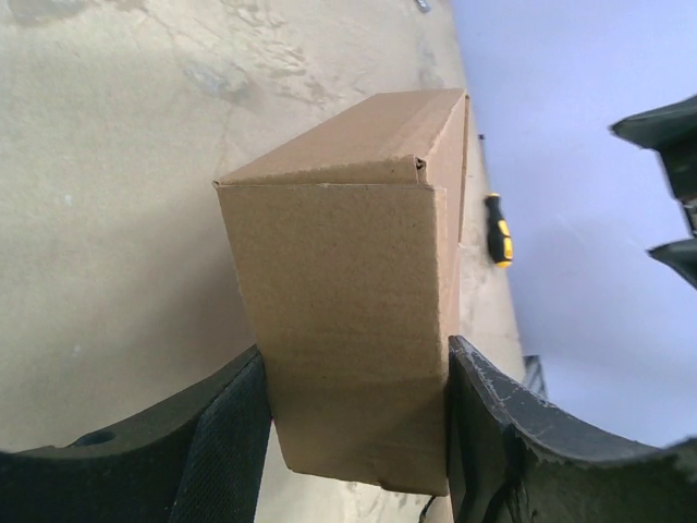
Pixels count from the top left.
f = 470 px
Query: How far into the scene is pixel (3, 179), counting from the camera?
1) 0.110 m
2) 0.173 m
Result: 2)
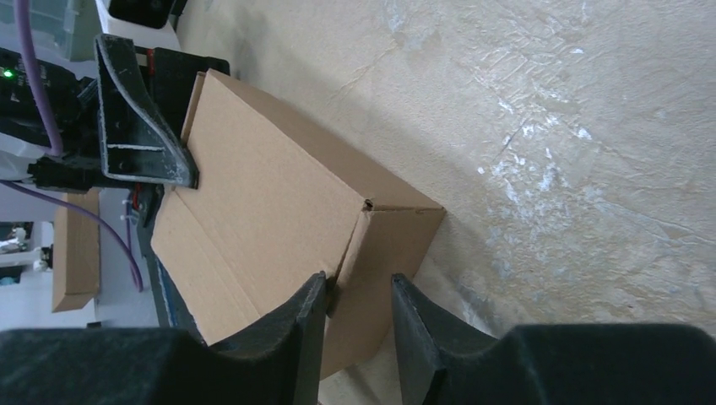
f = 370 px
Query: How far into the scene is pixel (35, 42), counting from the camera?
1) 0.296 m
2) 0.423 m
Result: 2)
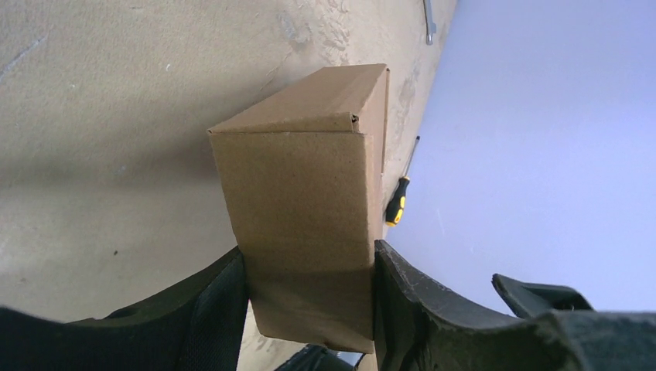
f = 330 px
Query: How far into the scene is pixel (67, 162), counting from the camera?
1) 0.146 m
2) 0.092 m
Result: 1)
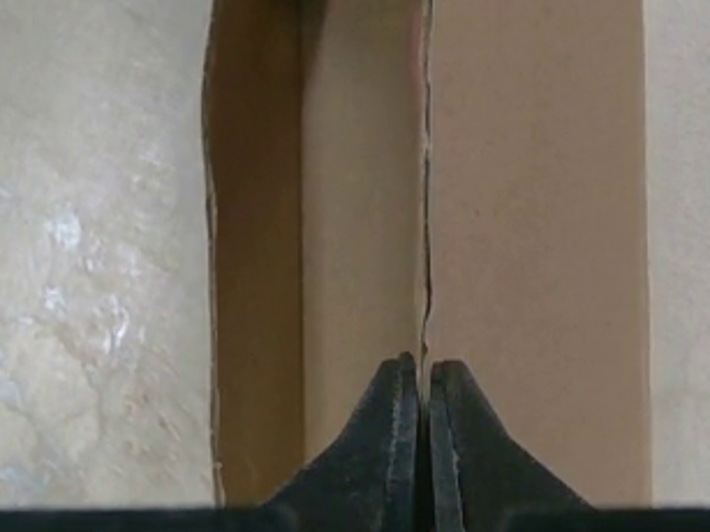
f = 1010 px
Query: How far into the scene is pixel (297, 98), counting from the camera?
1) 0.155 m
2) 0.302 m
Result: 2)
